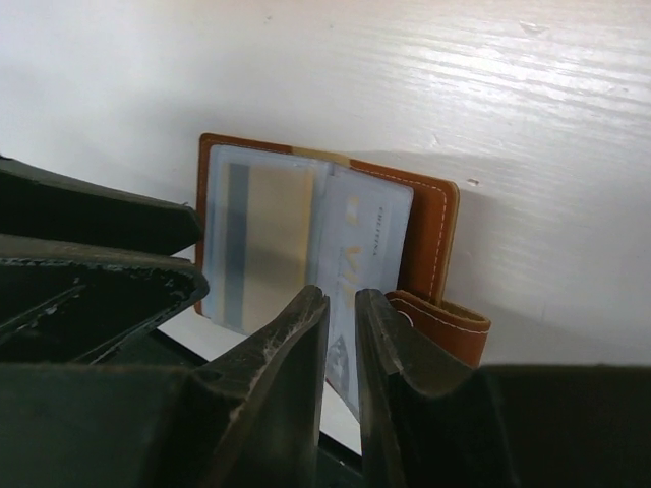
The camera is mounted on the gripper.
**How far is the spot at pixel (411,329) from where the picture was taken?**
0.101 m.

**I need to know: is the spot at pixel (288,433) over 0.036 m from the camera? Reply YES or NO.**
YES.

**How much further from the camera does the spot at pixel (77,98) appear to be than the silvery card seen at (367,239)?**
0.139 m.

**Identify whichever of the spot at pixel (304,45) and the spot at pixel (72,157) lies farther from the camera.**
The spot at pixel (72,157).

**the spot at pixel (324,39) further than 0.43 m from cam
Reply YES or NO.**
NO.

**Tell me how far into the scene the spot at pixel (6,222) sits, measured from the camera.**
0.174 m.

